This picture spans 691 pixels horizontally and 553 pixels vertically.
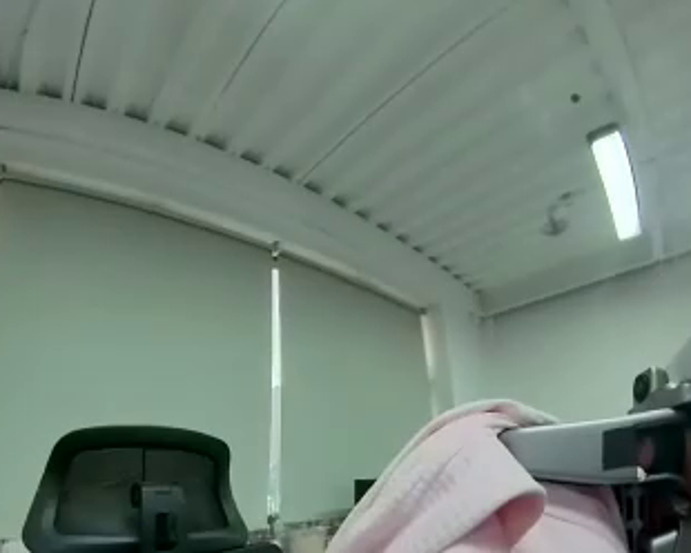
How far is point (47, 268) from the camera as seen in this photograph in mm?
1274

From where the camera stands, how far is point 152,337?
4.981 ft

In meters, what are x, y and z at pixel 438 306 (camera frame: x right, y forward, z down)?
(0.919, 3.536, 0.272)

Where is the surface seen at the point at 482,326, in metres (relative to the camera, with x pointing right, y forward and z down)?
(1.616, 4.105, 0.514)

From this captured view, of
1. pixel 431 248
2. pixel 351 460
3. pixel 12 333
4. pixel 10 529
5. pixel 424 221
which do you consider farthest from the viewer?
pixel 431 248

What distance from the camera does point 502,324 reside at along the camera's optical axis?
396.6 cm

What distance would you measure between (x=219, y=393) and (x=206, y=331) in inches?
14.55

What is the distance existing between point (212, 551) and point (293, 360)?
180.1cm

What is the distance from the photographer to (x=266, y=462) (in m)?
1.67

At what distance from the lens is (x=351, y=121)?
211.1 centimetres

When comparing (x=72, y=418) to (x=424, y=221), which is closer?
(x=72, y=418)

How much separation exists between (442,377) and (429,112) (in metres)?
2.21

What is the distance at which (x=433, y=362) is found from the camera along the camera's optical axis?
3337 millimetres

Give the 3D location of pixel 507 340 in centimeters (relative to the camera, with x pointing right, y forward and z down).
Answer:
(182.1, 385.3, 60.9)

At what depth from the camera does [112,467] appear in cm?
31.8

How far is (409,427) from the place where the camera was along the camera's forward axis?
2745 mm

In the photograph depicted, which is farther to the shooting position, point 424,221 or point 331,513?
point 424,221

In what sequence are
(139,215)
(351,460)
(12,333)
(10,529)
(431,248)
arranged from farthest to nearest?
(431,248), (351,460), (139,215), (12,333), (10,529)

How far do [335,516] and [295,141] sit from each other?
2392mm

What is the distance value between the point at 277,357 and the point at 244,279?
549mm

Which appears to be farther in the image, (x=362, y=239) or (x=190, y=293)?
(x=362, y=239)

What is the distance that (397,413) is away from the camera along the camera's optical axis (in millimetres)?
2696

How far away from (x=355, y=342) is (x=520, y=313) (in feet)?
7.34
